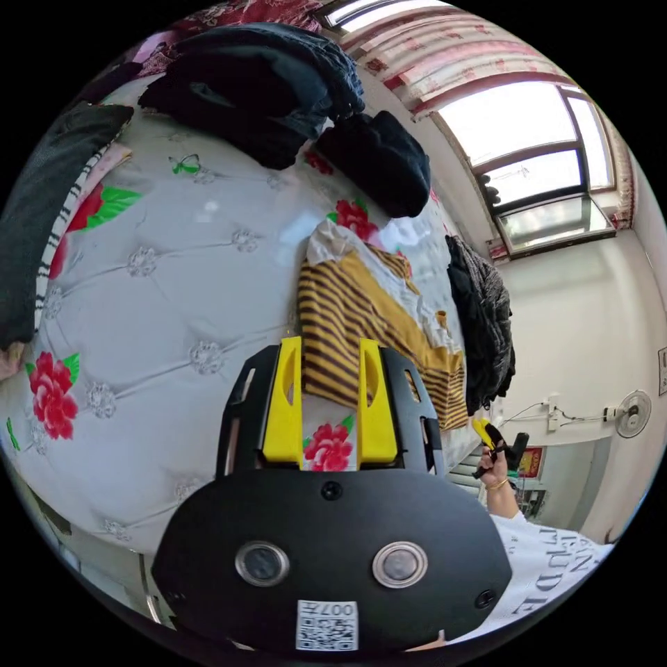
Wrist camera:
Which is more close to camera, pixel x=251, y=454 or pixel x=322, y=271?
pixel x=251, y=454
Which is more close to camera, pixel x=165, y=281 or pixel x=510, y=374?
pixel x=165, y=281
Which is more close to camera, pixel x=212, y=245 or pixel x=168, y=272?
pixel x=168, y=272
